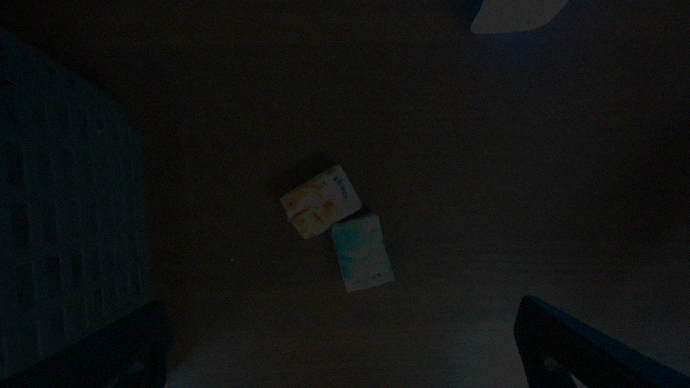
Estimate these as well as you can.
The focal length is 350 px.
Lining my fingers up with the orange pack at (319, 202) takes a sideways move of 2.8 cm left.
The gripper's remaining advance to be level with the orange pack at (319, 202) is 26.2 cm.
